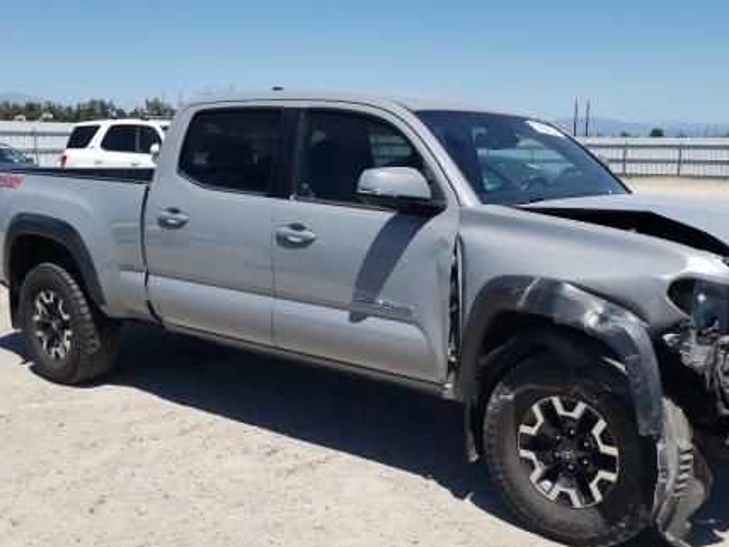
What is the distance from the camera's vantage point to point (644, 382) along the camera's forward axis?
3.41 metres

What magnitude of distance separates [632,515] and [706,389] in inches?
24.4

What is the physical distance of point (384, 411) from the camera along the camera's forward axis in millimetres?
5802

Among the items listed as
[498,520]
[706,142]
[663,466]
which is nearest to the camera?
[663,466]

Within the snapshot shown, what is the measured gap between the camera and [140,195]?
18.8 feet

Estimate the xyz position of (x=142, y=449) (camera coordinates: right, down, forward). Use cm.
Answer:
(-129, 103, 515)

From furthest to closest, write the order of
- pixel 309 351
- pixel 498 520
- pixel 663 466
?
pixel 309 351
pixel 498 520
pixel 663 466

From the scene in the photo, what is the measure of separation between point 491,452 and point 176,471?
1.81 m

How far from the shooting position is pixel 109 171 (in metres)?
6.64

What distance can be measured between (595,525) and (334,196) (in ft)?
7.15

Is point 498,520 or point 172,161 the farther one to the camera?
point 172,161

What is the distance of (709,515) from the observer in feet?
13.5

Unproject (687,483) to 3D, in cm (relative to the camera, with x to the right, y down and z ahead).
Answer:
(136, 88, 354)

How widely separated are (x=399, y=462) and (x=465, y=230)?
152 centimetres

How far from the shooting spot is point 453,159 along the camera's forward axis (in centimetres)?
438

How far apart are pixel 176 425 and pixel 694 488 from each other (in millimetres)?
3264

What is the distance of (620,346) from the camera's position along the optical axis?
3.46 m

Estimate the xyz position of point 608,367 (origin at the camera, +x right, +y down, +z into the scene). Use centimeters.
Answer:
(105, 40, 364)

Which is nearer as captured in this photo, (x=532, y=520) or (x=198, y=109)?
(x=532, y=520)

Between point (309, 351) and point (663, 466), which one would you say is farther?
point (309, 351)

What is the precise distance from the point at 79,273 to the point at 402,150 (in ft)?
9.56

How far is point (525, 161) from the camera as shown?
4.82 meters

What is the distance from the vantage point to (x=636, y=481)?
355 centimetres
